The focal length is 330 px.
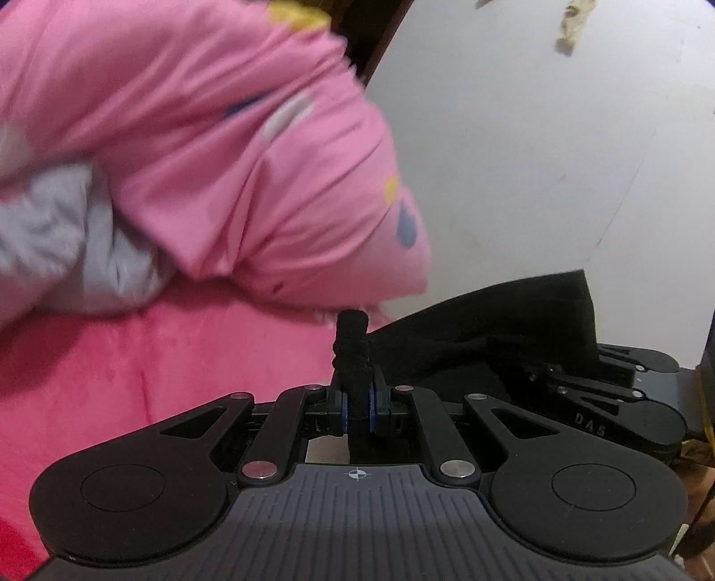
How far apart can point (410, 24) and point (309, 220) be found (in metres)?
1.591

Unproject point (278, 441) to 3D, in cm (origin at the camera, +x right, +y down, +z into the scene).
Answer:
(-1.8, 3.4, 6.9)

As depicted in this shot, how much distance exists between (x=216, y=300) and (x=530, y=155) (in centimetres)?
102.0

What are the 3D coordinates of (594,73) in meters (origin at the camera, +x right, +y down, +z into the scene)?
(0.752, -0.697, 0.685)

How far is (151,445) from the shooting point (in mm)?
62

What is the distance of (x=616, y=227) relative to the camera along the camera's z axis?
2.364 ft

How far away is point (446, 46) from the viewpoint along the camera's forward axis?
1088mm

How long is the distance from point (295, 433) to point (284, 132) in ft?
0.751

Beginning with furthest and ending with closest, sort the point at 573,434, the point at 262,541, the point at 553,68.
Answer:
the point at 553,68 > the point at 573,434 > the point at 262,541

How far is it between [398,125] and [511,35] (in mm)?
637

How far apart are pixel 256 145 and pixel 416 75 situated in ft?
4.377

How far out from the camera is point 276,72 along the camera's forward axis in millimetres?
217

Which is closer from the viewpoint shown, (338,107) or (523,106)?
(338,107)

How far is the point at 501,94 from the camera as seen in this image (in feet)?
3.111

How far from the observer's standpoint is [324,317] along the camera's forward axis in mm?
336

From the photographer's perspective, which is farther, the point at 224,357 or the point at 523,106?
the point at 523,106

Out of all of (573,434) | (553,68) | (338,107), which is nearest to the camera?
(573,434)

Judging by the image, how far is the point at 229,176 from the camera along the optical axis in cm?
23.0

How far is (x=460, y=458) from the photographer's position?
0.063m

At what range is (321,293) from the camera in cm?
30.1

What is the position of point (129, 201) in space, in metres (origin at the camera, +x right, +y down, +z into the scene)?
(-0.171, -0.068, 0.200)

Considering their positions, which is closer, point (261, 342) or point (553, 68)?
point (261, 342)

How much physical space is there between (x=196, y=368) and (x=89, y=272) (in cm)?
10.7
